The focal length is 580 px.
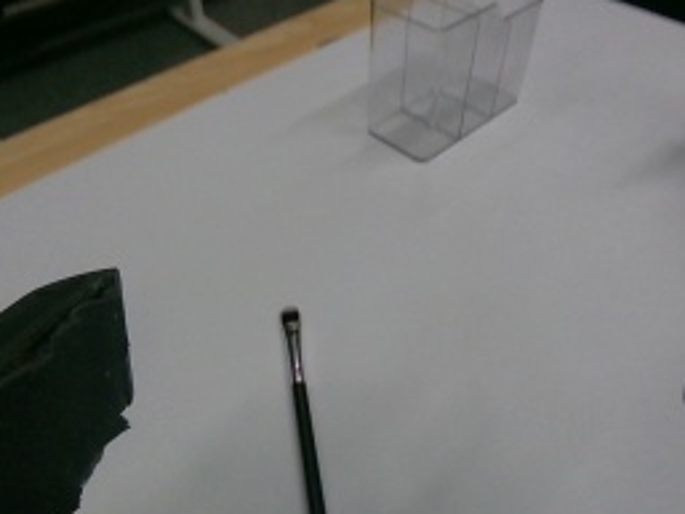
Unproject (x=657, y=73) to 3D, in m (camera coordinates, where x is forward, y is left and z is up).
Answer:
(0.519, -0.285, 0.167)

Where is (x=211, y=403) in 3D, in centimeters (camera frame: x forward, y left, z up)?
(29.4, 6.6, -7.5)

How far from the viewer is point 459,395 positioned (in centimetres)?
29.7

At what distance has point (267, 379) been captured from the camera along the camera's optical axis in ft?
0.997

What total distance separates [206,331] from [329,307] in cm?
7.0

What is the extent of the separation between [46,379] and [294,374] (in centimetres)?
23.9

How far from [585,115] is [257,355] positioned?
33.9cm

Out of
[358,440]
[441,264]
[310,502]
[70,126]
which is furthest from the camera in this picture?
[70,126]

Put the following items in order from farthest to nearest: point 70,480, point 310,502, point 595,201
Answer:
point 595,201 > point 310,502 > point 70,480

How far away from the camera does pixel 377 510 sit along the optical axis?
256mm

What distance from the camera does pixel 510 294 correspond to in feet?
1.128

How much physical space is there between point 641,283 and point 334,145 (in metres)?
0.235

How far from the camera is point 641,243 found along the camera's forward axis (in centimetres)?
37.3

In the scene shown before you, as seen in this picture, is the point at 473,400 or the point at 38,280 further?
the point at 38,280

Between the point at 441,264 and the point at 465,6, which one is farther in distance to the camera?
the point at 465,6

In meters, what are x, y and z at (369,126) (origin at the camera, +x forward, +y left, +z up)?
(0.451, -0.021, 0.101)

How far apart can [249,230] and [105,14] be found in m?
2.019

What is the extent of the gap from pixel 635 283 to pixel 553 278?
50 mm

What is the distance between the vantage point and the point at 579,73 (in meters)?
0.520

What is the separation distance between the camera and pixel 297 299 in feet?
1.120

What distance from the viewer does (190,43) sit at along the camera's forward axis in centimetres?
191.8

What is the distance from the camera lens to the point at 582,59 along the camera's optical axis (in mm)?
537

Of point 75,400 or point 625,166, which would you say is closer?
point 75,400
